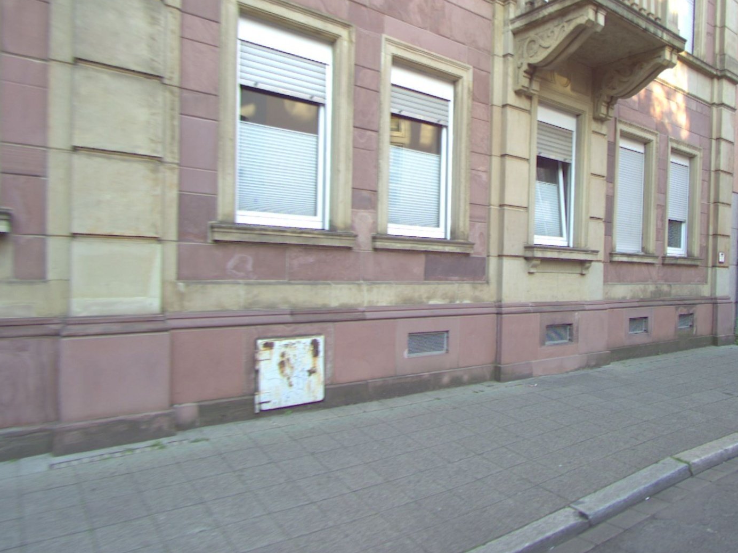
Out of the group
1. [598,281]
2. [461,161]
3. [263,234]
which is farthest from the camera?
[598,281]

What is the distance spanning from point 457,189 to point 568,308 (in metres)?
2.35

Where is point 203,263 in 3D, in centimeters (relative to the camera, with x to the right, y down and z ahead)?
(-140, -11, 458)

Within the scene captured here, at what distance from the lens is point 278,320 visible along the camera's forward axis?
16.0ft

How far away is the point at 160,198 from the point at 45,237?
819 millimetres

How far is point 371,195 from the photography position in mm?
5524

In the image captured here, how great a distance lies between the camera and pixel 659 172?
28.7ft

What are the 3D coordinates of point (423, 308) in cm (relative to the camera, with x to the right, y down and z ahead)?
(61, 34, 580)

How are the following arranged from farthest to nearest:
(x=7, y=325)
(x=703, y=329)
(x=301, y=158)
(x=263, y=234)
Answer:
(x=703, y=329) → (x=301, y=158) → (x=263, y=234) → (x=7, y=325)

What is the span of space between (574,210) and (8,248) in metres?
6.59

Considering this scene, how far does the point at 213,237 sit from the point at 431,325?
8.31 ft

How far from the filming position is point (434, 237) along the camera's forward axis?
19.4 ft

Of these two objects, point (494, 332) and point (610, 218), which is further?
point (610, 218)

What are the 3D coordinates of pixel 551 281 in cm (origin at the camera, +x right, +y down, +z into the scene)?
(244, 6, 696)

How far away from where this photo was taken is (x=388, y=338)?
18.2 feet

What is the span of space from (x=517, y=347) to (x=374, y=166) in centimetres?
284

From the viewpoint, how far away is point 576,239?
746 centimetres

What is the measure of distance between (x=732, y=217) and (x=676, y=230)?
48.2 inches

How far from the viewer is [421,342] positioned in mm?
5940

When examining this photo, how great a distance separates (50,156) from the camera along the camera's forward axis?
12.9 feet

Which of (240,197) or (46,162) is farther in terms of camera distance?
(240,197)

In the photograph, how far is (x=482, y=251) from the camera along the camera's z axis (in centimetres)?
645

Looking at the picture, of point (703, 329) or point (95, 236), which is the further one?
point (703, 329)
